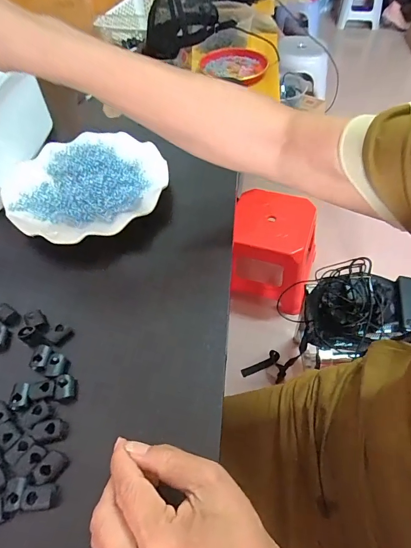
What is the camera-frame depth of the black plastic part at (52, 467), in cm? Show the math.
Opposite edges: (64, 454), (36, 484)
Real size across the view ~ 3.0 cm
Size in the image = sqrt((64 - 36)**2 + (484 - 454)**2) = 41 px
Focal length ~ 350 px
Depth = focal length * real size / size in the image = 350 * 3.0 / 41 = 25.6 cm
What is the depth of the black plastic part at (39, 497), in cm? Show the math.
Opposite edges: (20, 501), (58, 497)
Real size across the view ~ 2.7 cm
Size in the image = sqrt((58 - 20)**2 + (501 - 497)**2) = 38 px
Depth = focal length * real size / size in the image = 350 * 2.7 / 38 = 24.9 cm
